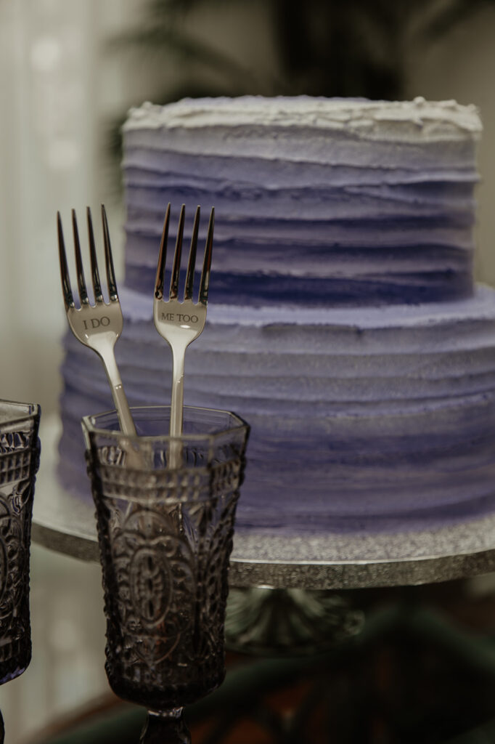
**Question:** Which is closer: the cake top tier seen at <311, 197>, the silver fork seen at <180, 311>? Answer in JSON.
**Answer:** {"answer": "silver fork"}

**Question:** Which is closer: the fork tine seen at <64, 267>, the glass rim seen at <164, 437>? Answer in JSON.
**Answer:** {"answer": "glass rim"}

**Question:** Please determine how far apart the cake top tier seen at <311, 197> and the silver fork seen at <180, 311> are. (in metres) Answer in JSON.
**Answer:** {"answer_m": 0.213}

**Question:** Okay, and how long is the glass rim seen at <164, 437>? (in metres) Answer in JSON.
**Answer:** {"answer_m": 0.069}

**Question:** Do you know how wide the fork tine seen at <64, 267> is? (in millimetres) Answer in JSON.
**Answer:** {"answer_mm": 3}

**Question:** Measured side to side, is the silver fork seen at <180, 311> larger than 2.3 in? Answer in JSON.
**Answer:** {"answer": false}

